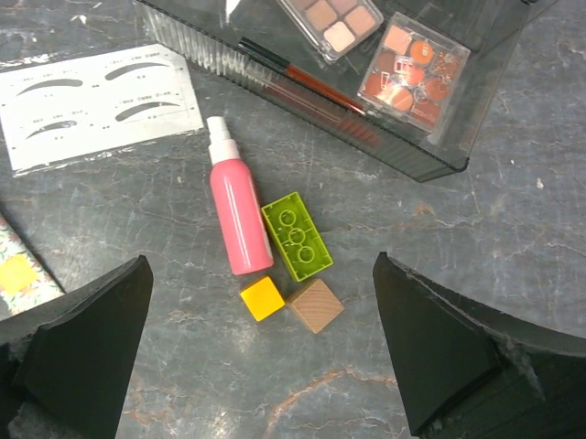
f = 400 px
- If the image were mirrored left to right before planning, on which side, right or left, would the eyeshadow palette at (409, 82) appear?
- left
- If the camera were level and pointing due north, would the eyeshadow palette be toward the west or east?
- east
